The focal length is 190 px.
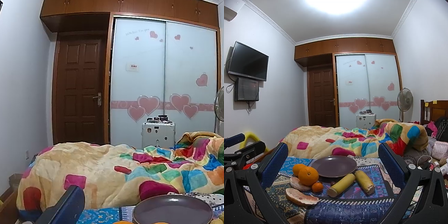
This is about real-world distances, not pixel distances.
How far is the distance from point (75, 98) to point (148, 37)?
55.27 inches

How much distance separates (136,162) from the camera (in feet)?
3.42

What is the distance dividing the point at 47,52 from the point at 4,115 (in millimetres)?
1507

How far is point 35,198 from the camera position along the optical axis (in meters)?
0.68

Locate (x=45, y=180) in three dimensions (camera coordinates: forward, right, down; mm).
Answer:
(741, -310, 284)

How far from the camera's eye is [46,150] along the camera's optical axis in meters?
0.99

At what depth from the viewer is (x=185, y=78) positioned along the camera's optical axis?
7.379ft

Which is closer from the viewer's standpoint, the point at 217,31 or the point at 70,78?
the point at 217,31

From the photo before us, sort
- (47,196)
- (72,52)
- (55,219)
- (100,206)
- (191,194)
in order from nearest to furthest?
(55,219) < (191,194) < (100,206) < (47,196) < (72,52)

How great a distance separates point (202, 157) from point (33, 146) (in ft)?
6.94

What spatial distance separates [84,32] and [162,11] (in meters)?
1.29

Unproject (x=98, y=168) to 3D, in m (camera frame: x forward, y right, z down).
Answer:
(0.826, -0.068, 0.256)

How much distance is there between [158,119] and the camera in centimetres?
204.9

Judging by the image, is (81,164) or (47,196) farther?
(81,164)

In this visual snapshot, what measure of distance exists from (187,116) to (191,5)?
163.6cm

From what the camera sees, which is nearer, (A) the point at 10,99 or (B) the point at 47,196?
(B) the point at 47,196

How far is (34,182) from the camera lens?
2.389 feet

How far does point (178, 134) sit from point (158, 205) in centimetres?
194.5

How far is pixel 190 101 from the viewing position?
7.383ft

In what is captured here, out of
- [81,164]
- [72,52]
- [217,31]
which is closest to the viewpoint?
[81,164]

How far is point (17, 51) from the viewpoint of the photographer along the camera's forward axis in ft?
5.99

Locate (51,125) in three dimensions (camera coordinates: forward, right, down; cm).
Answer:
(290.9, -100.0, 19.4)

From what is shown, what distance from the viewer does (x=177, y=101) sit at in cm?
225.9
